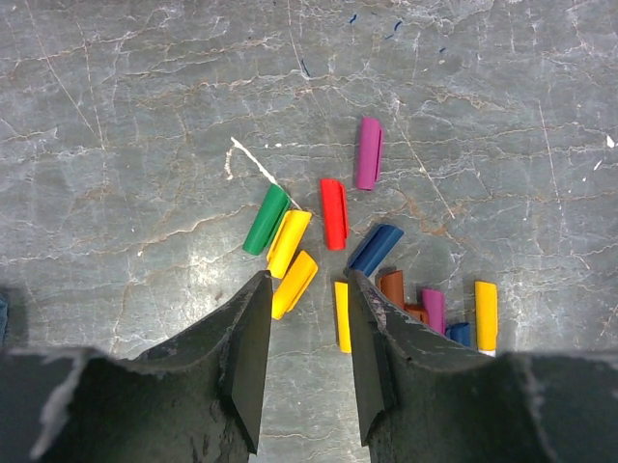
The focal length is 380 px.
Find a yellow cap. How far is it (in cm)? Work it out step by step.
Pixel: (294, 222)
Endpoints: (274, 236), (297, 247)
Size in pixels = sqrt((297 - 274)^2 + (247 - 236)^2) = 25 px
Physical size: about 1.5 cm
Depth = focal length * physical size / size in pixels = 380 * 1.5 / 25 = 22.8 cm
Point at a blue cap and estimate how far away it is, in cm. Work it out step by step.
Pixel: (384, 235)
Endpoints: (363, 239), (384, 256)
Size in pixels = sqrt((384 - 363)^2 + (256 - 239)^2) = 27 px
Physical size: about 1.6 cm
Depth = focal length * physical size / size in pixels = 380 * 1.6 / 27 = 22.5 cm
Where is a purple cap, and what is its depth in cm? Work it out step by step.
Pixel: (370, 151)
Endpoints: (366, 189), (373, 118)
Size in pixels = sqrt((373 - 366)^2 + (189 - 118)^2) = 71 px
Physical size: about 4.1 cm
Depth = focal length * physical size / size in pixels = 380 * 4.1 / 71 = 21.9 cm
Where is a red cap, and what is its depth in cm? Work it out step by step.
Pixel: (333, 190)
Endpoints: (332, 180), (338, 249)
Size in pixels = sqrt((338 - 332)^2 + (249 - 180)^2) = 69 px
Physical size: about 4.0 cm
Depth = focal length * physical size / size in pixels = 380 * 4.0 / 69 = 22.0 cm
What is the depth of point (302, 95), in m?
0.23
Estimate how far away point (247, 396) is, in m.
0.09
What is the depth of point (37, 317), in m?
0.21
